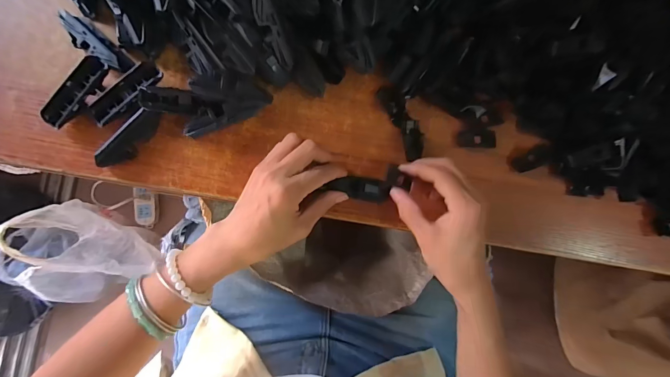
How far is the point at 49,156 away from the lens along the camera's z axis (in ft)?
1.011

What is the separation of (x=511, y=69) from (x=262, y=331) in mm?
401

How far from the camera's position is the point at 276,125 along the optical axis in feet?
1.074

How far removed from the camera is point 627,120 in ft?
1.014

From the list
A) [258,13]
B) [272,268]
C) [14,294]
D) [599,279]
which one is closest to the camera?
[258,13]

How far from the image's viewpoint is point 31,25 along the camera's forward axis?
31.7 cm

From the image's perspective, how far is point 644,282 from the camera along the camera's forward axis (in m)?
0.601

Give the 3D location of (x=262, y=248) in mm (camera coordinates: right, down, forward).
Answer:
(-60, 50, 276)

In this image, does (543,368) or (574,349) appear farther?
(543,368)

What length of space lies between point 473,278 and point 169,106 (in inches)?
12.12

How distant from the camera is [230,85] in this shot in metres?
0.302

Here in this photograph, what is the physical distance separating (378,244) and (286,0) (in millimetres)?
386

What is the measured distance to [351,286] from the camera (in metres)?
0.446

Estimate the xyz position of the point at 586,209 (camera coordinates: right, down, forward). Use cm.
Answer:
(26.5, 2.2, 34.8)

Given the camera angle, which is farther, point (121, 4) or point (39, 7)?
point (39, 7)

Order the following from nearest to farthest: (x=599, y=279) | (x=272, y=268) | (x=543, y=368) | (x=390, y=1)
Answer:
(x=390, y=1) → (x=272, y=268) → (x=599, y=279) → (x=543, y=368)

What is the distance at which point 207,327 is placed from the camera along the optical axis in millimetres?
397

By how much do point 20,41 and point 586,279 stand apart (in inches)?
39.84

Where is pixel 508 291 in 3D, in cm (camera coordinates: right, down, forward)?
(62.0, 36.7, 117.6)

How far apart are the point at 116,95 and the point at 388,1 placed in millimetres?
262

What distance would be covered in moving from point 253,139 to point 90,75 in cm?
15.3

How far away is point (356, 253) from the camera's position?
53.2 cm
